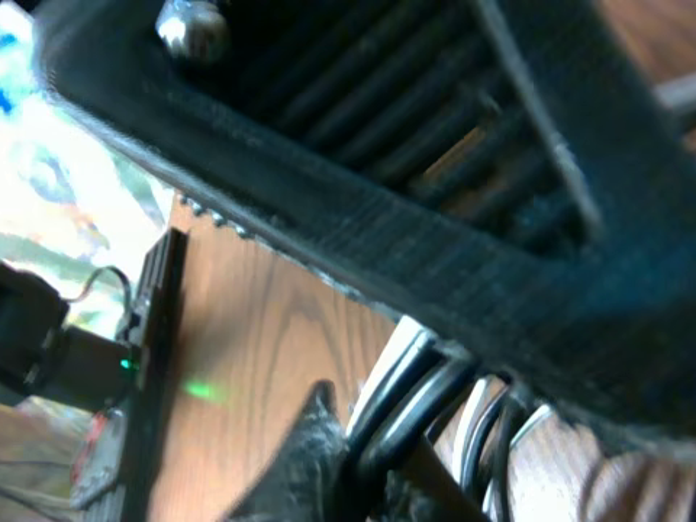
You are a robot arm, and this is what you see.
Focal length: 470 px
In the comparison between the surface at (13, 329) and the surface at (125, 122), the closer to the camera is the surface at (125, 122).
The surface at (152, 442) appears at a camera distance of 372mm.
The distance from the camera to the surface at (147, 428) comes out to 376mm.
Along the camera's viewing axis, the surface at (137, 354) is 415mm out.
The Euclidean distance from the surface at (147, 428) to the surface at (125, 122) measures 383mm.
The surface at (224, 422) sits 324mm from the camera.
